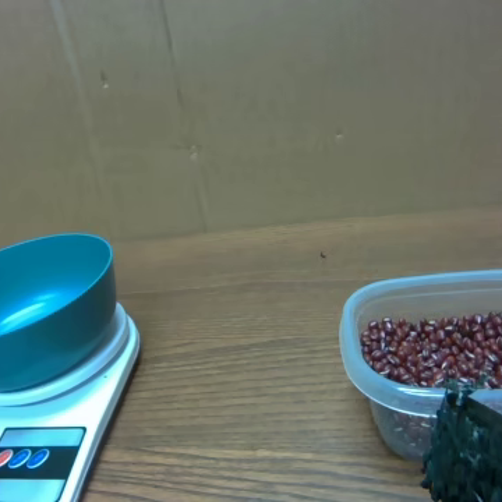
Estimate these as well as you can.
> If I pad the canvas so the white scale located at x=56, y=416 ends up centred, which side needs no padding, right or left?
right
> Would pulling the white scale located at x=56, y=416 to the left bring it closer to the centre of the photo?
no
